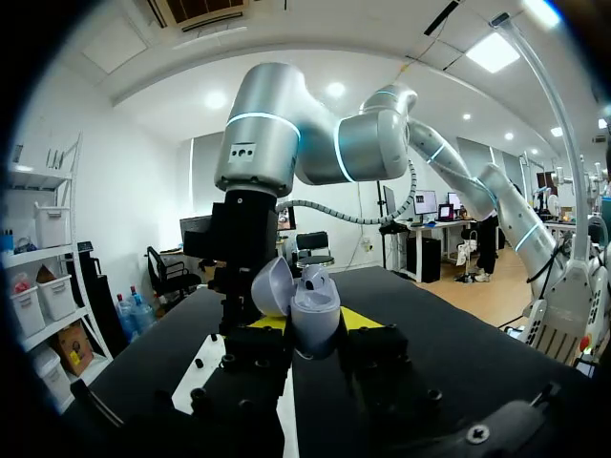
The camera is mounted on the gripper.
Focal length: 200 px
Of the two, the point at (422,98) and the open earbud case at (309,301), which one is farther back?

point at (422,98)

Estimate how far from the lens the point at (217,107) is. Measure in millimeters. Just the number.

1993

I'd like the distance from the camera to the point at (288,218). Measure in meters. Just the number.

2.665

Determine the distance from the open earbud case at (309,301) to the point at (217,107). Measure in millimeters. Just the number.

2804

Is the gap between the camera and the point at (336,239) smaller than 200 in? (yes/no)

Yes.

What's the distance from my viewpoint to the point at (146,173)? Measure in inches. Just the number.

74.8

